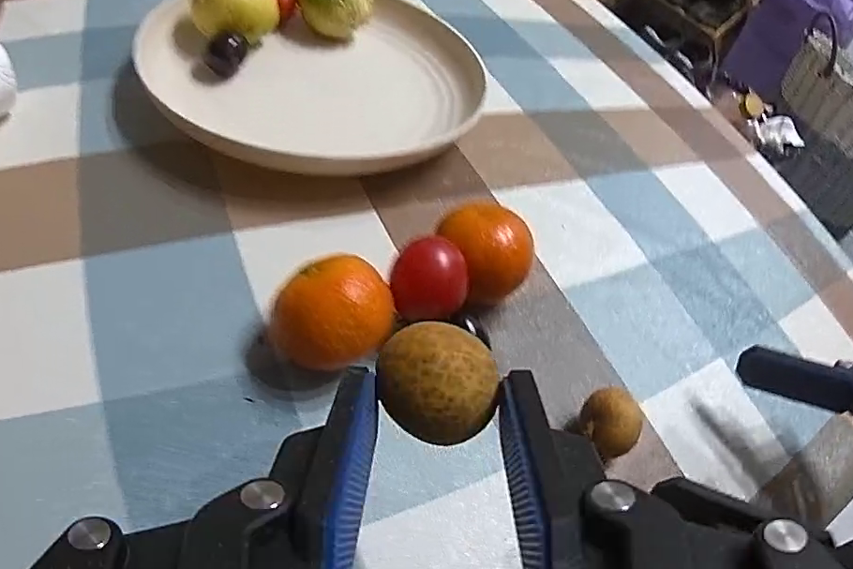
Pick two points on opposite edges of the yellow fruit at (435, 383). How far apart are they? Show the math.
True size: about 2.6 cm
Opposite edges: (424, 440), (447, 324)
Size in pixels = sqrt((447 - 424)^2 + (440 - 324)^2) = 118 px
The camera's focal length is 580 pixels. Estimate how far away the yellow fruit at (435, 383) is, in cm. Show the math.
Distance from the camera = focal length * true size / size in pixels = 580 * 2.6 / 118 = 12.8 cm
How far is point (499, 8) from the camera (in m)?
0.509
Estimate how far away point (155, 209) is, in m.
0.242
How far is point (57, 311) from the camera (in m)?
0.193
